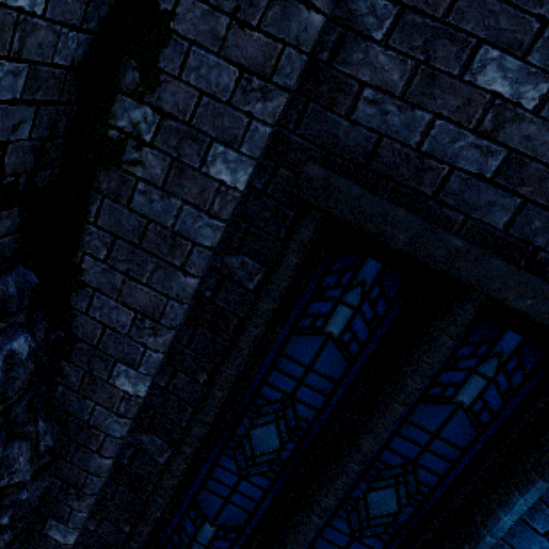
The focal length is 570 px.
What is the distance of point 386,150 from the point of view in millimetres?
3298

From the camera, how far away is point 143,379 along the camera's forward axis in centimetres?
354

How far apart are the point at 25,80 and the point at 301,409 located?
9.13 feet

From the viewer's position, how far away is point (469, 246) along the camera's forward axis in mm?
3253

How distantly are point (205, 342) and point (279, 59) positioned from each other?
1.75m

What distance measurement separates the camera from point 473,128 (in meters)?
3.23

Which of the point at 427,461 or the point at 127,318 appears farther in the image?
the point at 427,461

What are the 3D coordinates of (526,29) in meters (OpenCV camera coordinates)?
(1.20, -1.17, 3.09)

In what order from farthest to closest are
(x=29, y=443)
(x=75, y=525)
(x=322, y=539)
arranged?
(x=322, y=539) > (x=75, y=525) > (x=29, y=443)

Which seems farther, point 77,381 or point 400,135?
point 77,381

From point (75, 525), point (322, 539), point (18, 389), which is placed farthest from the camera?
point (322, 539)

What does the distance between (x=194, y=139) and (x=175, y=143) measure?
0.11 meters

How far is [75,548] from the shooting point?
14.2ft

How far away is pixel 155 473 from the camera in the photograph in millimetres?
4039

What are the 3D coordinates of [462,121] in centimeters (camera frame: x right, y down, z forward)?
(95, -77, 322)

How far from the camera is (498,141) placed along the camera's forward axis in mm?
3229

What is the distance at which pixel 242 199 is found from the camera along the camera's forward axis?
3.46 metres

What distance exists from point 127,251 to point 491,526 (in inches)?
114

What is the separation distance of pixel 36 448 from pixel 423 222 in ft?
9.13

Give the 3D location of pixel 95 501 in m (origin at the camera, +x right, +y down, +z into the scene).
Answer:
(-1.38, 1.74, 4.05)

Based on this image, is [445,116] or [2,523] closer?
[445,116]

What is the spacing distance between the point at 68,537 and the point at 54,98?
309 cm

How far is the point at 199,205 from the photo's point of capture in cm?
320
